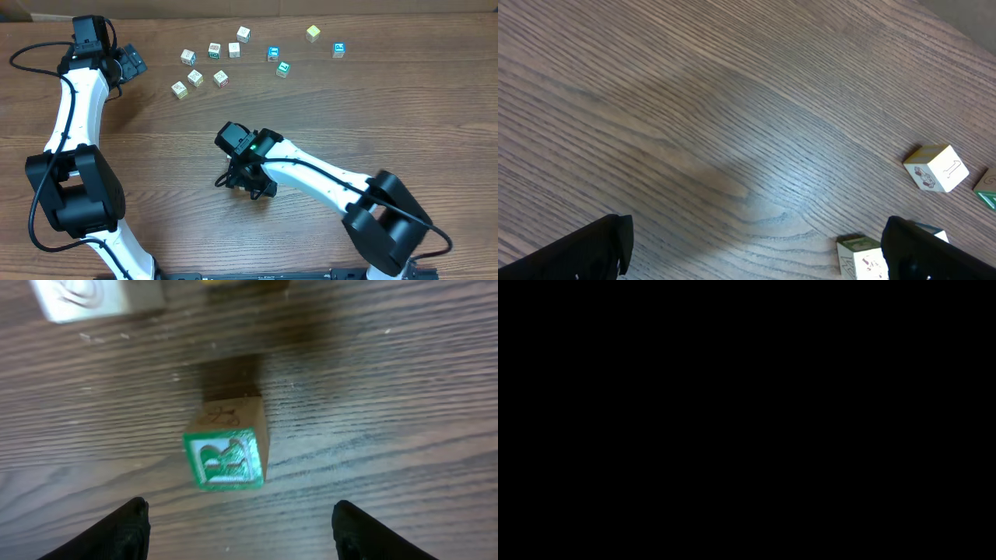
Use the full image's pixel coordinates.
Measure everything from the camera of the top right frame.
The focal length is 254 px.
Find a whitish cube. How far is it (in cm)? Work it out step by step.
Position in the image: (936, 168)
Endpoints: (921, 147), (951, 190)
Size in pixels = sqrt((951 - 921)^2 + (190 - 147)^2) = 52 px
Real size ≈ 4.5 cm
Depth = focal length * real size / size in pixels = 254 * 4.5 / 52 = 22.0 cm
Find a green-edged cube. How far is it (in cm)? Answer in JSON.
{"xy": [862, 256], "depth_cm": 19.6}
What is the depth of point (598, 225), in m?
0.081
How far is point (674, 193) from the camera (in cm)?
21.0
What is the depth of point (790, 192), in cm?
22.3
